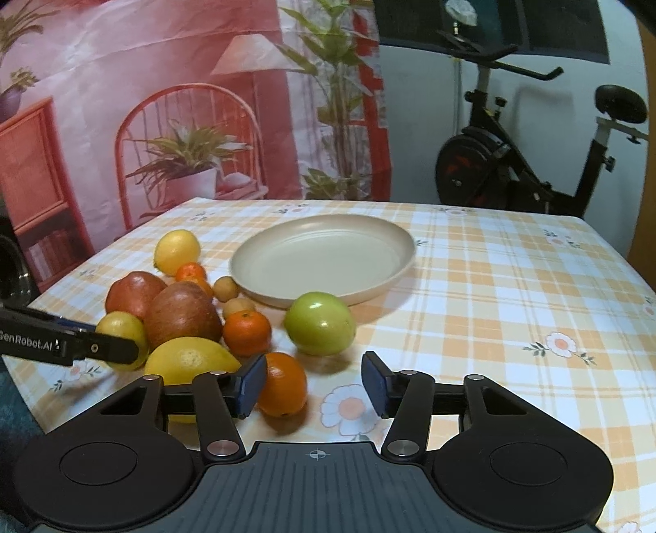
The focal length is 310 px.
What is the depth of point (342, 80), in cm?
83.3
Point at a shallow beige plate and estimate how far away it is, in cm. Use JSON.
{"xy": [351, 258], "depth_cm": 33.7}
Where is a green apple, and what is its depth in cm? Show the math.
Pixel: (320, 322)
Edge pixels: (304, 294), (334, 353)
Size in the image = sqrt((334 - 304)^2 + (353 - 294)^2) = 66 px
True size ≈ 4.6 cm
Depth = focal length * true size / size in the image = 310 * 4.6 / 66 = 21.6 cm
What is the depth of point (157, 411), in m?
0.068
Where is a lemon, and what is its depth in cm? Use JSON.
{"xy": [178, 247], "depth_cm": 33.9}
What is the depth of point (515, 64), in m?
0.907
